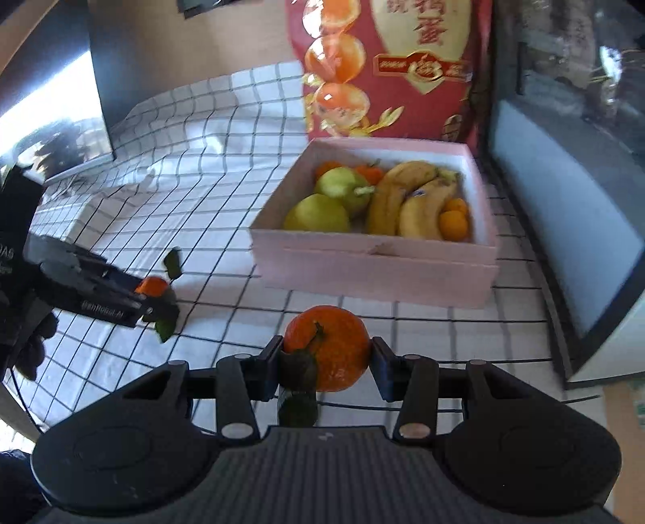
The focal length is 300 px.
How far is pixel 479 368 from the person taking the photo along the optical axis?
3.14 inches

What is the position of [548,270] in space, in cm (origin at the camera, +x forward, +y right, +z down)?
(20.4, 18.7, -0.3)

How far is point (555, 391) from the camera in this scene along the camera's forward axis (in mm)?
167

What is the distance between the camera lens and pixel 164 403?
0.199ft

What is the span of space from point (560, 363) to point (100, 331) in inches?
17.72

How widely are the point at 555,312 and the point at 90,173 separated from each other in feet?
2.915

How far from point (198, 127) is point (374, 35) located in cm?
34.0

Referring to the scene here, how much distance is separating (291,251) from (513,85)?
1.242ft

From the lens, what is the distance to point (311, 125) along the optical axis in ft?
1.350

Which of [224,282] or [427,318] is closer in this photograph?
[427,318]

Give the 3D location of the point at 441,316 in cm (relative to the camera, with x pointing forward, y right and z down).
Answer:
(23.4, 9.4, 3.5)

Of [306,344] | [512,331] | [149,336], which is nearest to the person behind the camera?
[306,344]

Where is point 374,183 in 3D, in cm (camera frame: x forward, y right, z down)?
(32.9, 5.4, -10.3)

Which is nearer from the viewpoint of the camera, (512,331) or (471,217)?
(512,331)

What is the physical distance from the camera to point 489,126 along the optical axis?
1.109 ft

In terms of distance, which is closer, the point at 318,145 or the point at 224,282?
the point at 224,282

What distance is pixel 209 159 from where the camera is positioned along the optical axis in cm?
46.0

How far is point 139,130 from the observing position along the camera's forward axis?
0.481m

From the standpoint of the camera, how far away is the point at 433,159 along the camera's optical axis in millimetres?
332

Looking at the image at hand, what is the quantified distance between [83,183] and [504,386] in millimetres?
866

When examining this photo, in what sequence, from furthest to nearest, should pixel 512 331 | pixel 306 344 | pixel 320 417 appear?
pixel 512 331, pixel 320 417, pixel 306 344

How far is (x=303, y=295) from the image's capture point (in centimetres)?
26.9
